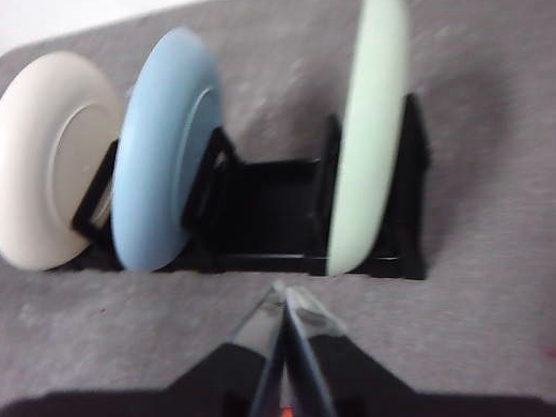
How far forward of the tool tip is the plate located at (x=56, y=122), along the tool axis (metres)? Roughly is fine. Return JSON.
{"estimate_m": 0.29}

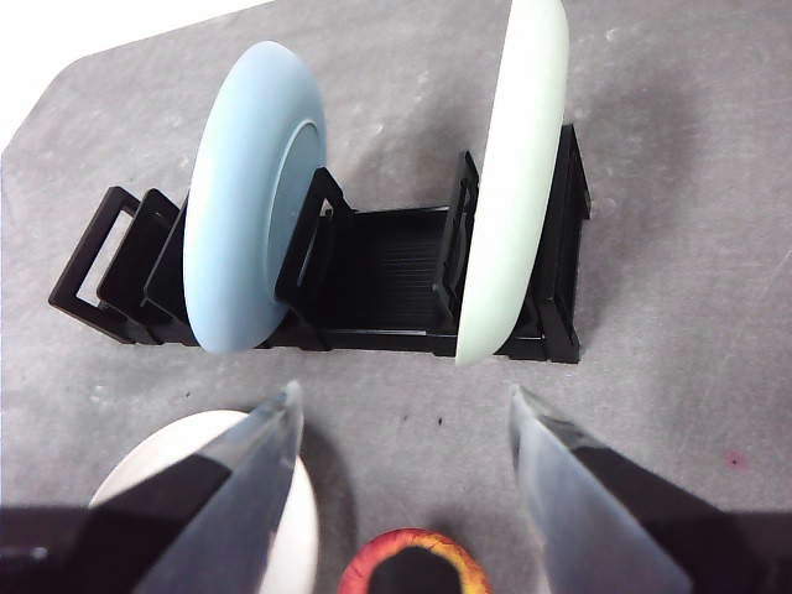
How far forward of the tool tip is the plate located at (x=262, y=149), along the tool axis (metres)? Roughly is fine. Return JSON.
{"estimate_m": 0.18}

